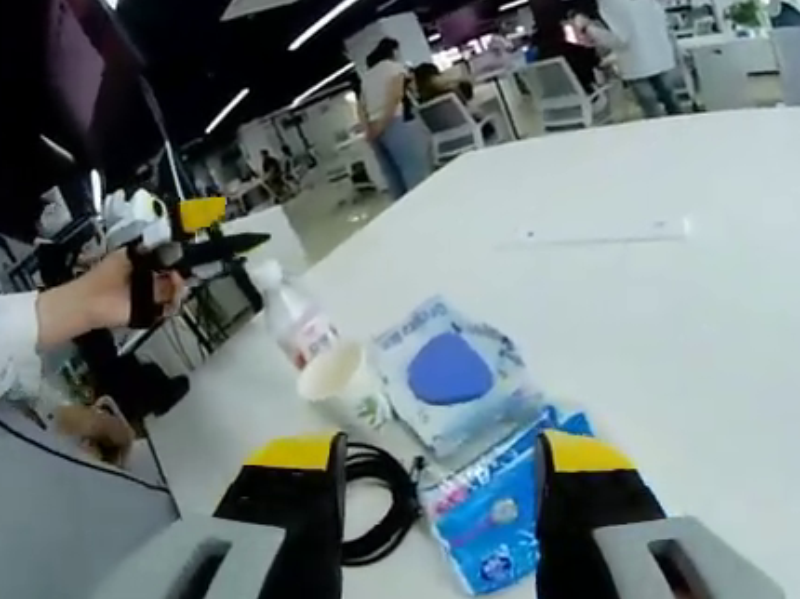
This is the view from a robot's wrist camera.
**what length is the paper cup**
Approximately 88mm.

**Give me the depth of the paper cup.**
Approximately 330mm.

